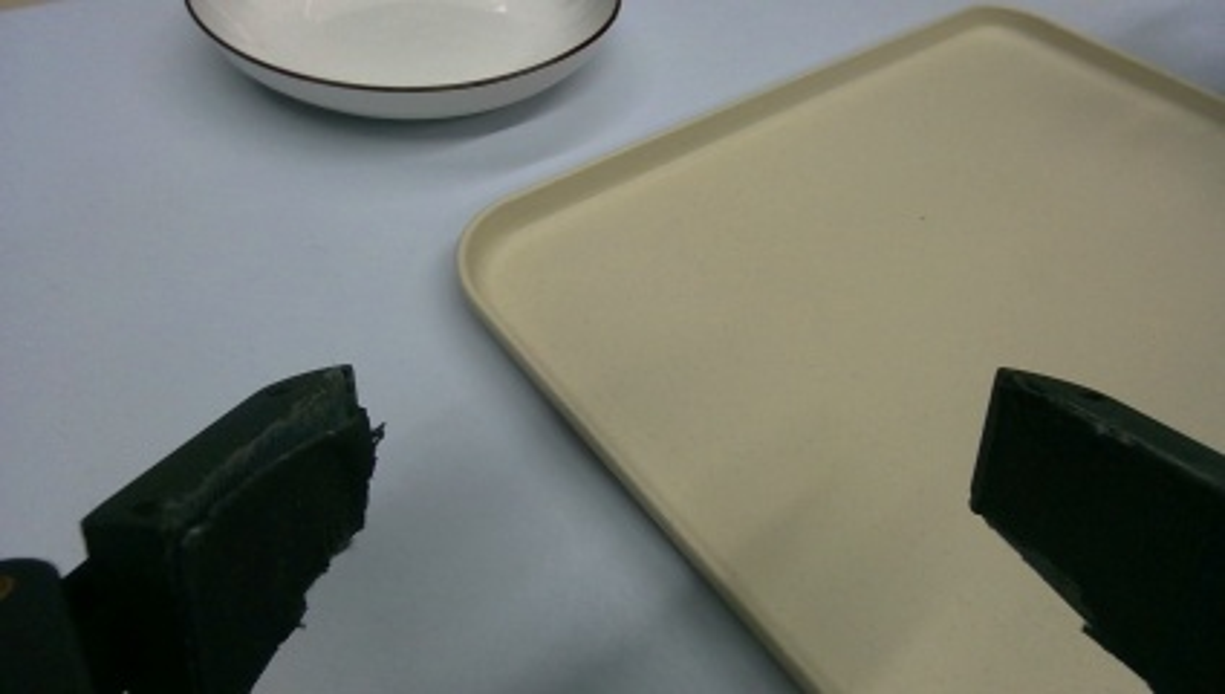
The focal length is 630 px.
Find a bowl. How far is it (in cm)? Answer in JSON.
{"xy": [405, 50], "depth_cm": 28.5}
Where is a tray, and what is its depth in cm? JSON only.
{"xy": [608, 435], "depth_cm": 17.5}
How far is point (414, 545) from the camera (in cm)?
15.4
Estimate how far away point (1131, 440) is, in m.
0.07
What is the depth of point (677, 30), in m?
0.33
